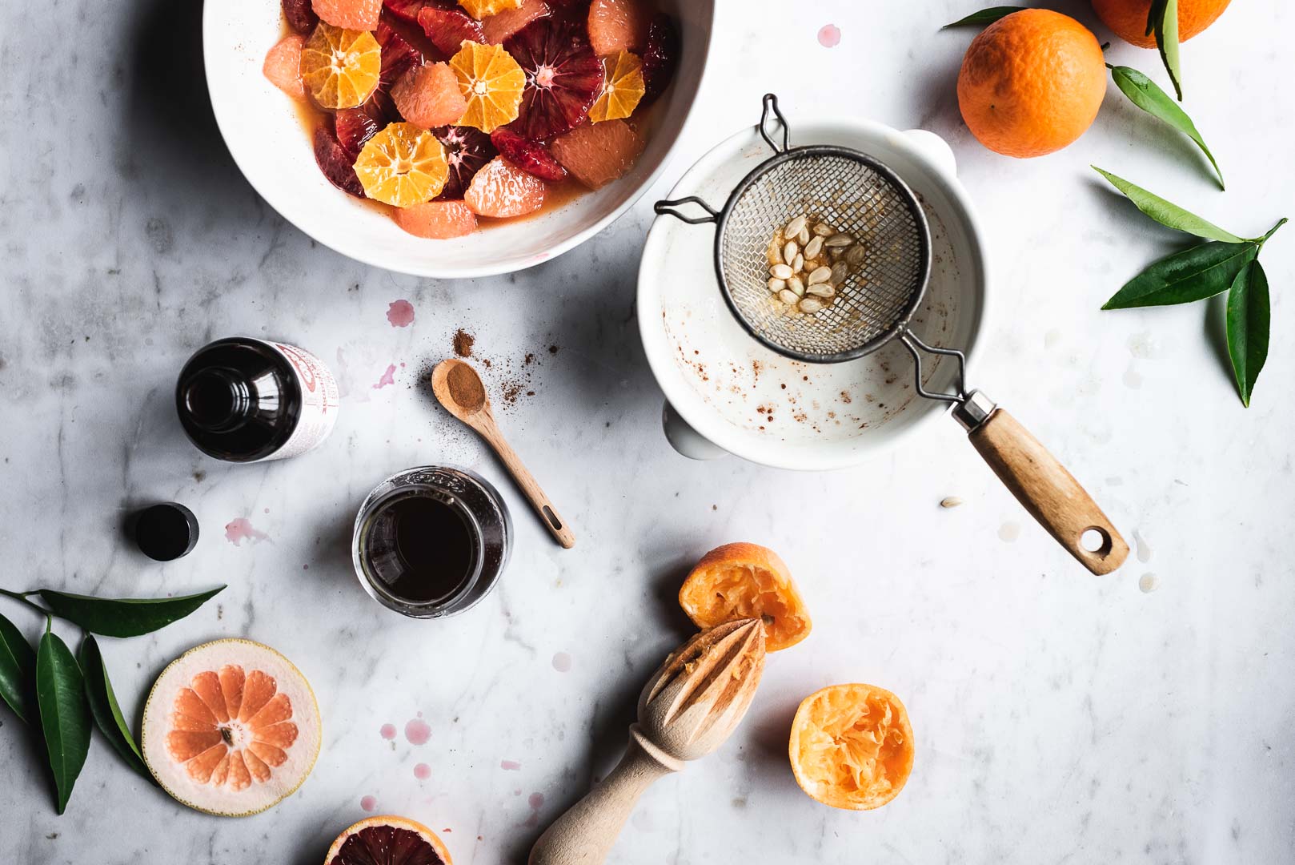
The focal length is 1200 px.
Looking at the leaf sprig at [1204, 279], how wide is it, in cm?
roughly 10.4 centimetres
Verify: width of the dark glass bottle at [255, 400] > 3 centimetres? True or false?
true
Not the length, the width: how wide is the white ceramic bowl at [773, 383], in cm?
roughly 18.4 centimetres
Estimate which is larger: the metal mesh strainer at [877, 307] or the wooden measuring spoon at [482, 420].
the metal mesh strainer
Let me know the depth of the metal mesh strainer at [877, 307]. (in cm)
roughly 57.9 centimetres
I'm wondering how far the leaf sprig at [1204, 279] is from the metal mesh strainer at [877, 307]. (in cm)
roughly 18.2 centimetres
